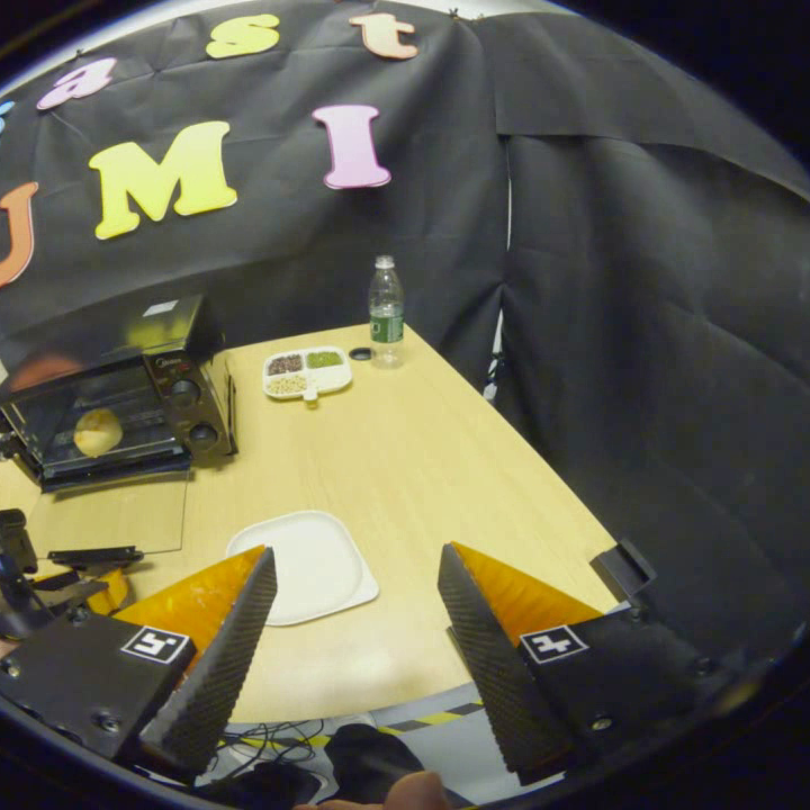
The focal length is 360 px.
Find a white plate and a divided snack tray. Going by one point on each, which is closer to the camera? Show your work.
White plate: pixel (324, 575), depth ~ 33.7 cm
Divided snack tray: pixel (304, 375), depth ~ 62.5 cm
Compare the depths: 33.7 < 62.5
Closer: white plate
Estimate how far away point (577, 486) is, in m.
0.895
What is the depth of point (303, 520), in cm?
39.9
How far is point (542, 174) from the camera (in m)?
0.666
